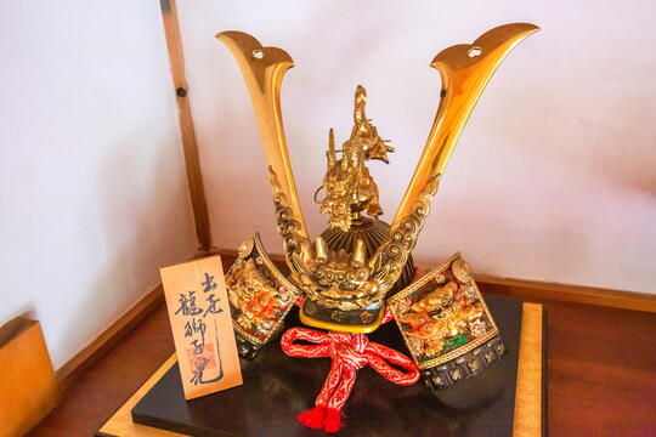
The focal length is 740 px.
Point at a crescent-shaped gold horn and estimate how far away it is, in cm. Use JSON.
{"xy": [442, 137], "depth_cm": 77.1}
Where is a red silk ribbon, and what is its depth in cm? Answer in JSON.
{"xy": [344, 369], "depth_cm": 82.7}
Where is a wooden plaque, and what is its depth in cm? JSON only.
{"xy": [202, 327], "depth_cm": 80.5}
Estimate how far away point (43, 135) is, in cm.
84.9
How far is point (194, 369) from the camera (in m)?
0.814
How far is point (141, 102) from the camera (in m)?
1.017
